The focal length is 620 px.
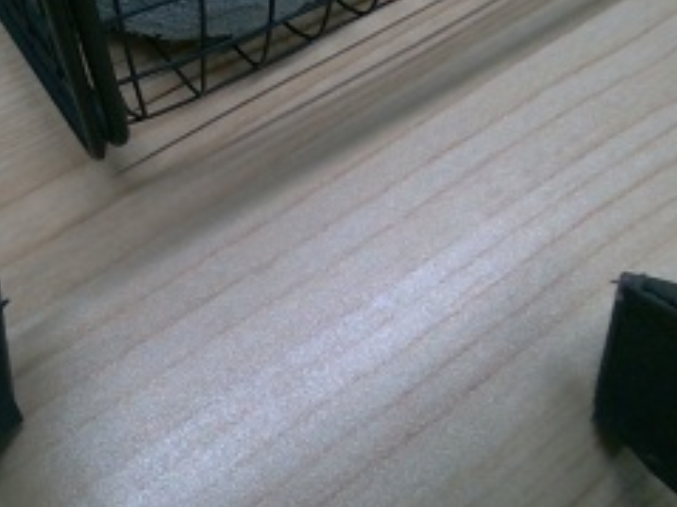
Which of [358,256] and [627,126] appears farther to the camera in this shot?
[627,126]

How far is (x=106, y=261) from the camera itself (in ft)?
0.339

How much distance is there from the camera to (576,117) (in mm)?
132

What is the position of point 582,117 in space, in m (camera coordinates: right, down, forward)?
(0.048, -0.027, 0.132)

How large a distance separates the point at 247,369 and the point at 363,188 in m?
0.041

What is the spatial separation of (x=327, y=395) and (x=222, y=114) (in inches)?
2.35

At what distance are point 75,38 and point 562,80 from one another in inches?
3.88

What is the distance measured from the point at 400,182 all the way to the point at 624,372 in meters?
0.050

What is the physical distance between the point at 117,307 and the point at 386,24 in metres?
0.086

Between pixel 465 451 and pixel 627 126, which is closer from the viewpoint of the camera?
pixel 465 451

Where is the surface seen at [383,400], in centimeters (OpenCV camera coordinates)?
(0.7, 2.3, 9.9)

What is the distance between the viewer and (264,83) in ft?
0.416

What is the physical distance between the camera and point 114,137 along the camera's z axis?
101 millimetres

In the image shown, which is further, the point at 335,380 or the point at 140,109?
the point at 140,109

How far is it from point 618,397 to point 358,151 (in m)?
0.061

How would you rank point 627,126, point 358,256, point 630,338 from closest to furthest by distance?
point 630,338 < point 358,256 < point 627,126

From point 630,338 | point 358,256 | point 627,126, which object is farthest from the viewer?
point 627,126

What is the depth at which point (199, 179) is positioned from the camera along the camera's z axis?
0.373ft

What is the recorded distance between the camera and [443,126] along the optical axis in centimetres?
12.7

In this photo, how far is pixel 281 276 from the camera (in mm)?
107

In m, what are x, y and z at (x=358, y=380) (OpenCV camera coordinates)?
(0.003, 0.020, 0.100)

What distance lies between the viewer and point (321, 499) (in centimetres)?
9.1

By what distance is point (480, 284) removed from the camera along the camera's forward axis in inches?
4.38
